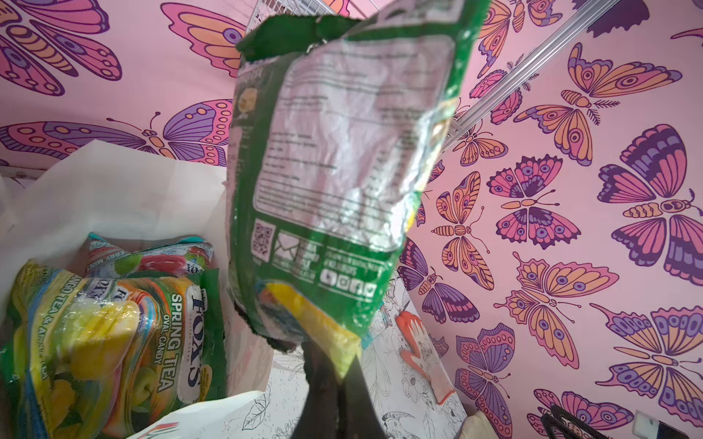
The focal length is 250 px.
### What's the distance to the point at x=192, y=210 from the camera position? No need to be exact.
about 28 centimetres

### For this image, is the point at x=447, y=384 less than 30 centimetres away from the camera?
no

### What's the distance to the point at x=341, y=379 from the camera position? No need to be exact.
about 7 centimetres

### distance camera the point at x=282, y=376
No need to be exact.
about 44 centimetres

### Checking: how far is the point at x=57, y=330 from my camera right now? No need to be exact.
about 17 centimetres

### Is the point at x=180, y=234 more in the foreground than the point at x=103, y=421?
no

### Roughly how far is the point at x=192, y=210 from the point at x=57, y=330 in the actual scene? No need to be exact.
about 14 centimetres

